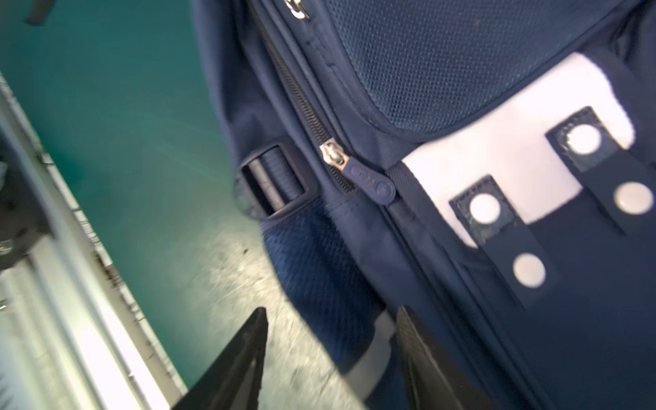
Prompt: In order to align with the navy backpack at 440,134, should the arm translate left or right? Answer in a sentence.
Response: To bring the tool in line with the navy backpack, nudge it right.

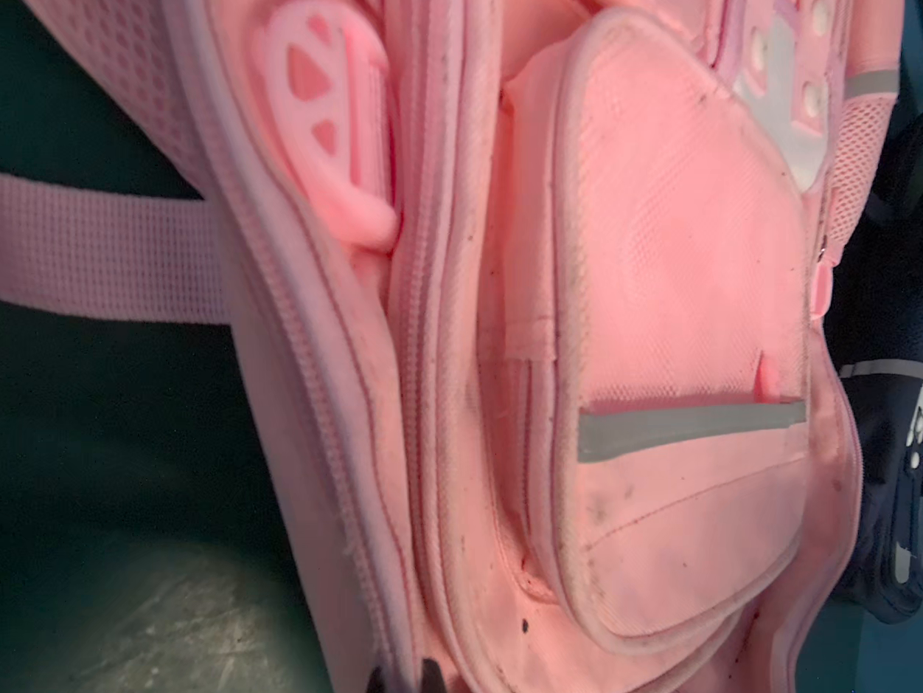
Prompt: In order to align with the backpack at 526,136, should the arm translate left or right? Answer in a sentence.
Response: To bring the tool in line with the backpack at 526,136, nudge it right.

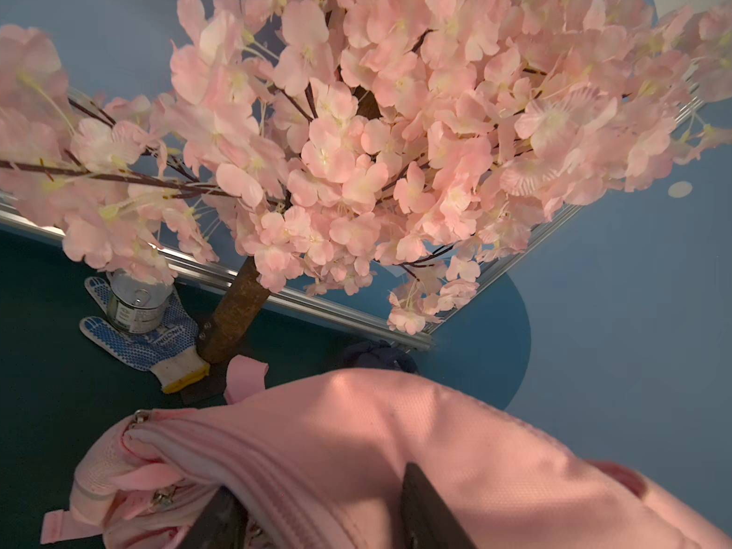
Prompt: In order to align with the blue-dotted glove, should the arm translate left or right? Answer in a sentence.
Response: To bring the tool in line with the blue-dotted glove, nudge it left.

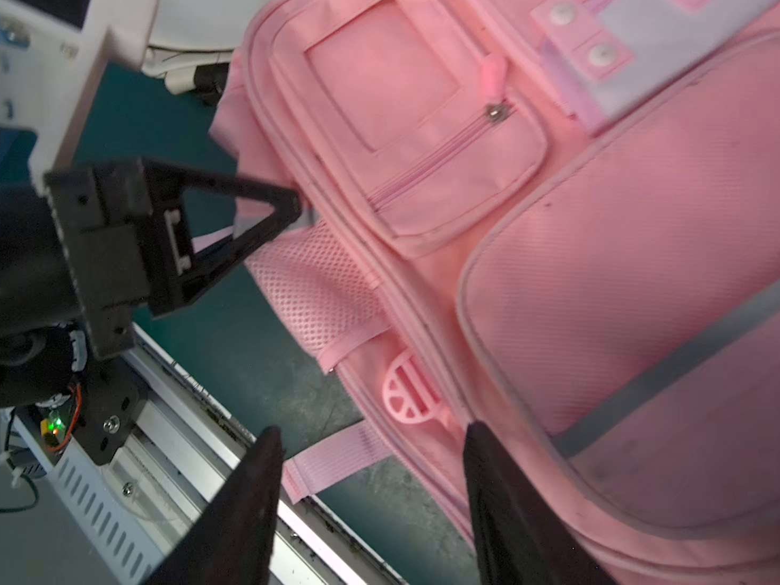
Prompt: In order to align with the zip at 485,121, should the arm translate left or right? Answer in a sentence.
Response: To bring the tool in line with the zip at 485,121, nudge it right.

